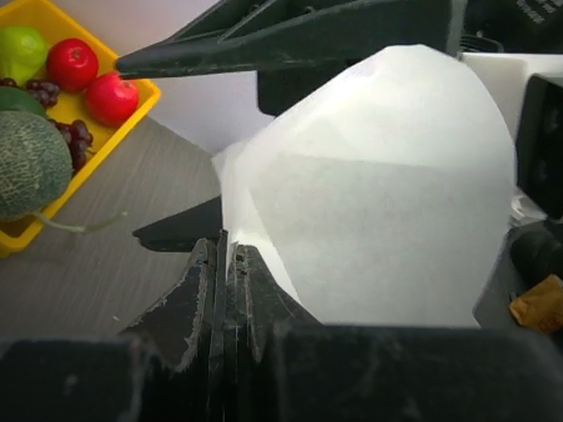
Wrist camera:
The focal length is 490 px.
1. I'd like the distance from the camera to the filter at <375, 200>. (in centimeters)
Around 17.9 cm
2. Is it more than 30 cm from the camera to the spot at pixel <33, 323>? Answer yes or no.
Yes
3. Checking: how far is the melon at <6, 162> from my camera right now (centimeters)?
Around 44.7 cm
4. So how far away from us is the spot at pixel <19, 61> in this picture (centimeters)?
Around 63.0 cm
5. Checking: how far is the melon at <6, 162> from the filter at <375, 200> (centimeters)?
Around 40.3 cm
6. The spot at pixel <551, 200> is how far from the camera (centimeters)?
Around 17.3 cm
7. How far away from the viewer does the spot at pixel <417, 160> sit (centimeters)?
Around 18.0 cm
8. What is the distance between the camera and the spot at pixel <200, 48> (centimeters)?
Around 17.5 cm
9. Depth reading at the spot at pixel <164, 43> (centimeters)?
Around 18.9 cm
